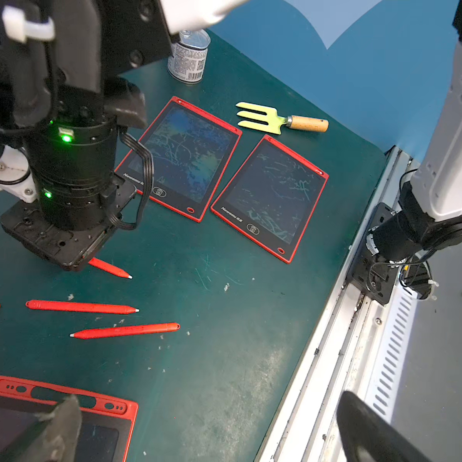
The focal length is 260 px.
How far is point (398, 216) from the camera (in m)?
0.379
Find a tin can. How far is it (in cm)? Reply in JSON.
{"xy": [186, 64], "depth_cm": 48.5}
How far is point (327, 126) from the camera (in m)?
0.535
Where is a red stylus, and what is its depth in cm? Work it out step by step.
Position in the image: (170, 326)
Edge pixels: (69, 335), (180, 326)
Size in pixels = √((180 - 69)² + (335 - 326)²) = 111 px
True size ≈ 11.6 cm
Depth = focal length × true size / size in pixels = 260 × 11.6 / 111 = 27.2 cm
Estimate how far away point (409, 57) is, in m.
0.496
